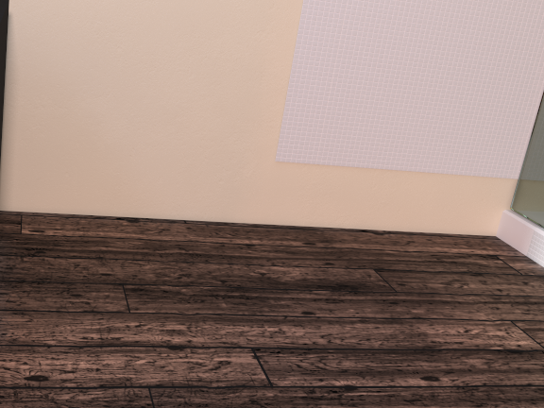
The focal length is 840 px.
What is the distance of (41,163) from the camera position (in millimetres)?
3001

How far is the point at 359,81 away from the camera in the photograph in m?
3.21

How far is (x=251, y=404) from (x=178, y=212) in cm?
138

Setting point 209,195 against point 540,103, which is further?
point 540,103

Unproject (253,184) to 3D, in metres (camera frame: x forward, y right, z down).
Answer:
(3.24, -0.07, -0.07)

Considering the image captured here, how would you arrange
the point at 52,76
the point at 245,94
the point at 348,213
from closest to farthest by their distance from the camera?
the point at 52,76
the point at 245,94
the point at 348,213

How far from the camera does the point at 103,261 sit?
2.68 m

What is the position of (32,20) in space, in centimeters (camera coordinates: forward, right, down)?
(283, -81, -62)

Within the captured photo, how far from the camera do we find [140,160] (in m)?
3.09

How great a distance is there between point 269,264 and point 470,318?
689mm

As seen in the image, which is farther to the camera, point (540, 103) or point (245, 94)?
point (540, 103)

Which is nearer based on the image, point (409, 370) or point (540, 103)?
point (409, 370)

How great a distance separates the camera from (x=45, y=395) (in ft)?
6.04

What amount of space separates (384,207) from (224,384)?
1590 millimetres

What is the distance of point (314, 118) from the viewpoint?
3.21m

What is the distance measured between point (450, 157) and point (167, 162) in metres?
1.16

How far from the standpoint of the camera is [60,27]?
2866 mm

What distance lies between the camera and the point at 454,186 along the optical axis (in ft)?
11.4

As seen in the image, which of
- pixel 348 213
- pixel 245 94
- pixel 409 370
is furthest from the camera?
pixel 348 213

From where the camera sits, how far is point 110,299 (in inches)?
94.0

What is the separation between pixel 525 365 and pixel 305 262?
0.87 metres

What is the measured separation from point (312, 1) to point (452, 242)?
1136mm

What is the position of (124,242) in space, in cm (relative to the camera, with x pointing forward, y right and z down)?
(288, -51, 13)
